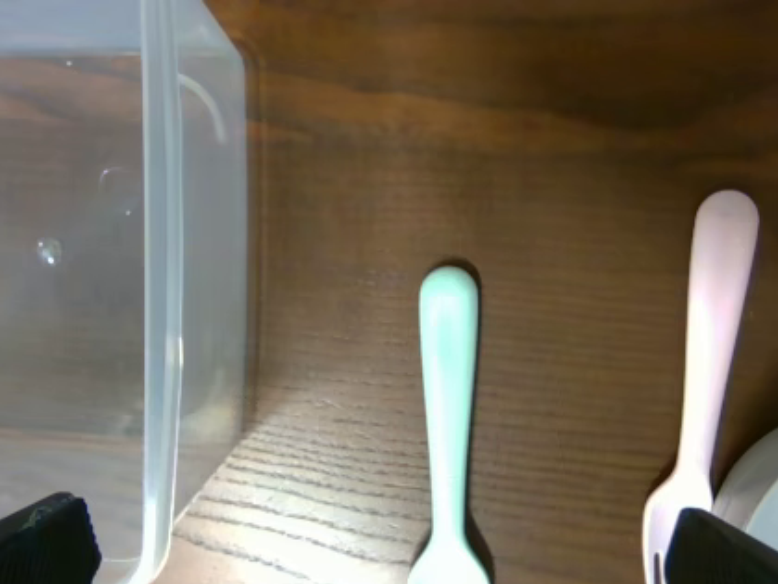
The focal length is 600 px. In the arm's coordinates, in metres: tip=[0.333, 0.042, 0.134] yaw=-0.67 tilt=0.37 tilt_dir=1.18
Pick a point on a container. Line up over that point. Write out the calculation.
Container: at (17, 130)
Spot straight below the gripper: (412, 391)
Offset right in the image ≈ -0.164 m
Offset up in the image ≈ 0.106 m
Image right, in the arm's axes = (cos(yaw), sin(yaw)) = (cos(-0.67), sin(-0.67)) = (0.784, -0.621)
Image up, in the arm's axes = (-sin(yaw), cos(yaw)) = (0.621, 0.784)
Move = offset right × image right + offset up × image up = -0.164 × (0.784, -0.621) + 0.106 × (0.621, 0.784) = (-0.063, 0.185) m
Target = tip + move = (0.333, 0.042) + (-0.063, 0.185) = (0.270, 0.227) m
Length of the move = √((-0.063)² + 0.185²) = 0.195 m
Lined up before moving (within 0.02 m)? 0.195 ≥ 0.02, so no
